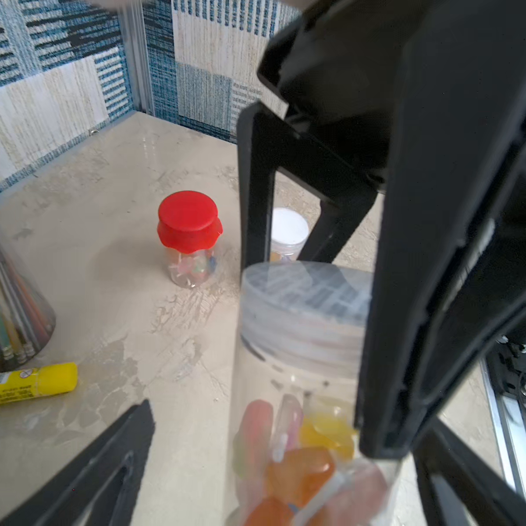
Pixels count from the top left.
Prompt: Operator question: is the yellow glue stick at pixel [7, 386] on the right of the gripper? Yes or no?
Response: no

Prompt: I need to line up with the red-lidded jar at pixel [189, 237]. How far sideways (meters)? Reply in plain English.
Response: The lateral move that lines the hand up with the red-lidded jar at pixel [189, 237] is 0.099 m to the left.

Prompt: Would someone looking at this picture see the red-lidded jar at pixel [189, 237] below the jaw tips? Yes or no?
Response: No.

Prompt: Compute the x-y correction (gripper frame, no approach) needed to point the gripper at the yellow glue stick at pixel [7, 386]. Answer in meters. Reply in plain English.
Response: To line the gripper up with the yellow glue stick at pixel [7, 386] in its own frame, it should move 0.236 m to the left and 0.122 m down.

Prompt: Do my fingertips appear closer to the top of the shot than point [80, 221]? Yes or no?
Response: No.

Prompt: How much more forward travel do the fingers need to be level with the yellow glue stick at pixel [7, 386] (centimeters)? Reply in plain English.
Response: The axial distance from the jaws to the yellow glue stick at pixel [7, 386] is 11.6 cm.

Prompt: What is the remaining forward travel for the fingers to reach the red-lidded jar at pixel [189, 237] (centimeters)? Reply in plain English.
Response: Only counting the approach direction, the red-lidded jar at pixel [189, 237] is forward of the fingertip plane by 22.8 cm.

